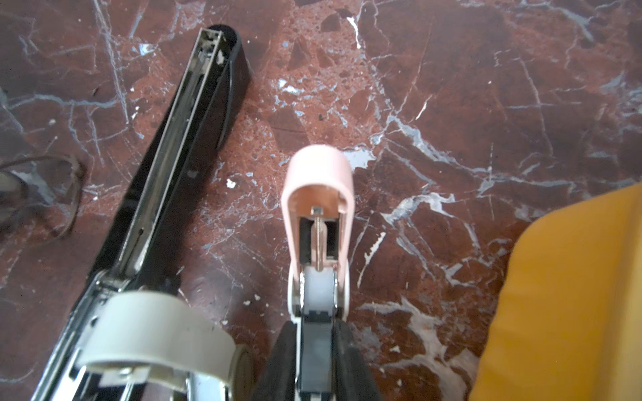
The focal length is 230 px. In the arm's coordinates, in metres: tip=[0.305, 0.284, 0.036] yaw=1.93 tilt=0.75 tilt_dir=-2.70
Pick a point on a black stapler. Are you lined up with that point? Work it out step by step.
Black stapler: pixel (180, 138)
Where the gripper would land, going straight down: (310, 329)
Offset right in the picture ~ -0.067 m
Offset up in the picture ~ 0.086 m
Picture right, in the arm's axes = (cos(yaw), sin(yaw)) = (cos(1.93), sin(1.93)) = (-0.352, 0.936)
Picture up, in the arm's axes = (-sin(yaw), cos(yaw)) = (-0.936, -0.352)
Move = offset right * picture right + offset up * picture up = -0.067 * (-0.352, 0.936) + 0.086 * (-0.936, -0.352) = (-0.057, -0.093) m
Target = tip + move = (0.305, 0.284) + (-0.057, -0.093) = (0.248, 0.191) m
Length of the move = sqrt((-0.057)**2 + (-0.093)**2) = 0.109 m
Lined up (within 0.02 m)? 0.109 >= 0.02, so no
